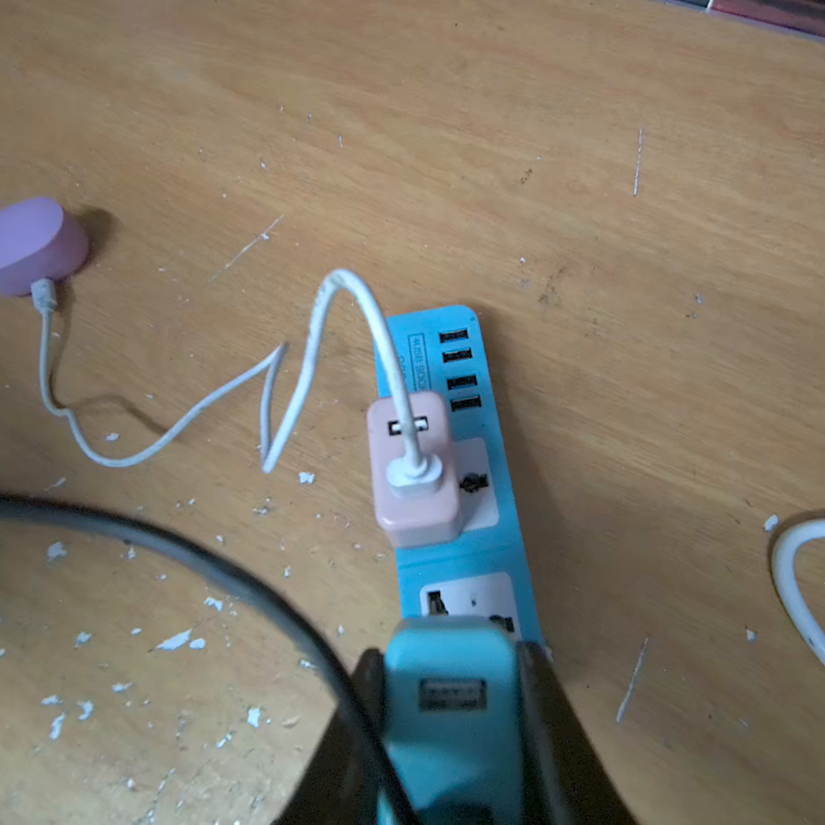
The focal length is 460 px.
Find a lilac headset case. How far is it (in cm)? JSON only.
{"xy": [23, 245], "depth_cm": 25.0}
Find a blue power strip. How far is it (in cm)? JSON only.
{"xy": [467, 574], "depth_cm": 16.1}
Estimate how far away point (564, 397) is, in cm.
22.7
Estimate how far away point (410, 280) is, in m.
0.258
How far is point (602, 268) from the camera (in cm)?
25.5
